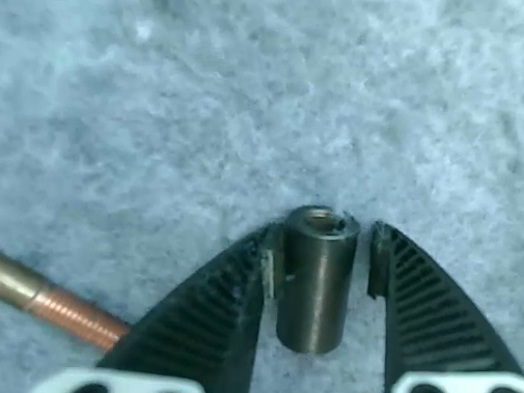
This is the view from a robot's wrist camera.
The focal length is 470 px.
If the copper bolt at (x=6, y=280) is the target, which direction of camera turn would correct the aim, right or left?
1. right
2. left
2. left
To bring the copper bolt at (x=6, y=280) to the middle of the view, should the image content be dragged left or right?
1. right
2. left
1. right
